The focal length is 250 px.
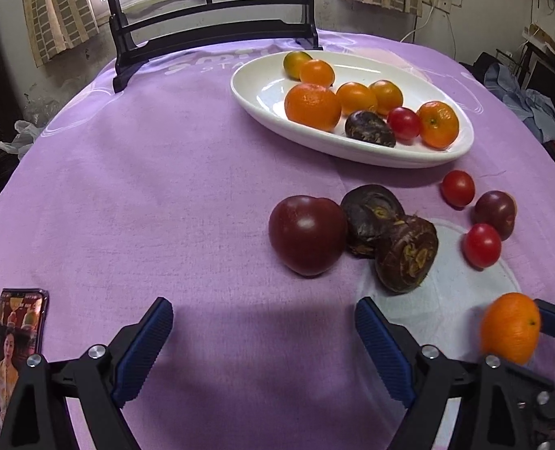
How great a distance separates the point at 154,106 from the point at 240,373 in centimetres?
28.7

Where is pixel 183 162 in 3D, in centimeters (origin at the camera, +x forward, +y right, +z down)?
(18.8, -7.6, -5.2)

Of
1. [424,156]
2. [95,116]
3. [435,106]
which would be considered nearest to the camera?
[424,156]

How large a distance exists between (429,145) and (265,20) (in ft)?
1.177

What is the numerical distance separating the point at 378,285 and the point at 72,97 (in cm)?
139.9

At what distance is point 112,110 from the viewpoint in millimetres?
252

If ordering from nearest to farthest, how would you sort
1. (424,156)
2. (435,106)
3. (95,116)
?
(424,156) < (435,106) < (95,116)

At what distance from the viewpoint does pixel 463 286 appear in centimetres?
12.7

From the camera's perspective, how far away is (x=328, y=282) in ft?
0.435

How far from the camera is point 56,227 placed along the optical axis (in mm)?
149

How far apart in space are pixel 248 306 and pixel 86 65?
1.288 meters

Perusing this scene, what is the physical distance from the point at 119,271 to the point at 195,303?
0.057 meters

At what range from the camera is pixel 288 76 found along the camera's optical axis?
0.271m

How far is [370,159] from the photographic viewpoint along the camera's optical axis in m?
0.157

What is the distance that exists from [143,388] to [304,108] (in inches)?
8.21

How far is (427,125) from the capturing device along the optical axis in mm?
178

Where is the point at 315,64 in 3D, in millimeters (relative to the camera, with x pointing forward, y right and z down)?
(230, 43, -176)

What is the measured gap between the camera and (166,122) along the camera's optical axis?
22.6cm

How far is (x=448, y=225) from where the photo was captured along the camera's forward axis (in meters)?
0.154

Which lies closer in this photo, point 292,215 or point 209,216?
point 292,215

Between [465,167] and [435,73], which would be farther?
[435,73]

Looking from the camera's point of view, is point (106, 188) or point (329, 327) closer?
point (329, 327)

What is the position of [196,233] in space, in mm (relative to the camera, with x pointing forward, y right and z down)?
(150, -50, 5)
